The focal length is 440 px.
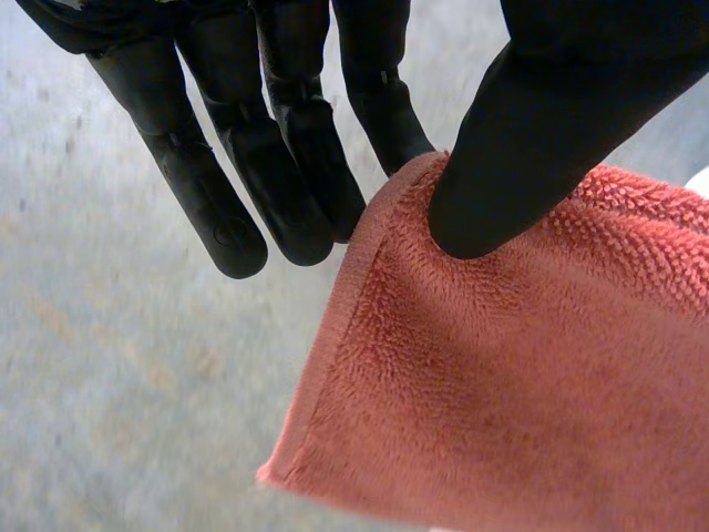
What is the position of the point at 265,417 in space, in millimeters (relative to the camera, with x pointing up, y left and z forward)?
(-210, 128, 618)

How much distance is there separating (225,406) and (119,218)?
12.21 inches

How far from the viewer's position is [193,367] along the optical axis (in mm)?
613

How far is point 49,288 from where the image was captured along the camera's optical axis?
0.599 meters

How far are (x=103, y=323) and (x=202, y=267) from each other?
153mm

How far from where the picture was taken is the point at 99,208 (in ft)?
2.043

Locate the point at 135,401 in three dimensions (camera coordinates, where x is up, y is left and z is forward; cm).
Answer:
(-18.2, 30.3, 59.5)

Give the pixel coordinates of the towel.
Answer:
[521,388]

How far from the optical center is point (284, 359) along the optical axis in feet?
2.084

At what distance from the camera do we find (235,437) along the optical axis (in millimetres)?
608

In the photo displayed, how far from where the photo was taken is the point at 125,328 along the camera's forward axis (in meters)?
0.607

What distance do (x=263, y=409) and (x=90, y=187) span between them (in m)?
0.406

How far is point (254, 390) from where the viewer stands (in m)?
0.621

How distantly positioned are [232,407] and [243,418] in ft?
0.073

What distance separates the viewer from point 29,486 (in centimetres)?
55.9
